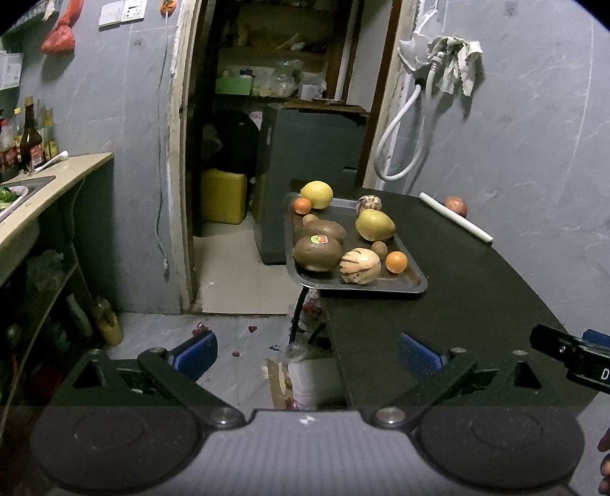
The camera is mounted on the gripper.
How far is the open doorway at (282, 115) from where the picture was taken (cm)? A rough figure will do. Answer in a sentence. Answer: The open doorway at (282, 115) lies at roughly 113 centimeters from the camera.
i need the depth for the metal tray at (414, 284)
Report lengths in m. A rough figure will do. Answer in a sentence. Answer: Relative to the camera, the metal tray at (414, 284) sits at a depth of 0.40 meters.
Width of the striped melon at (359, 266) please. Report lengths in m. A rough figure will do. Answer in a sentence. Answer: To fit around the striped melon at (359, 266), the fingers should spread 0.05 meters.
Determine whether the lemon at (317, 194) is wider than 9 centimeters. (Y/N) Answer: N.
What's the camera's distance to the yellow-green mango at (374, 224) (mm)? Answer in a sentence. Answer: The camera is separated from the yellow-green mango at (374, 224) by 457 millimeters.
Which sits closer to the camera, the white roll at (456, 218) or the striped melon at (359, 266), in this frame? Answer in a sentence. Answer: Between the white roll at (456, 218) and the striped melon at (359, 266), the one more in the foreground is the striped melon.
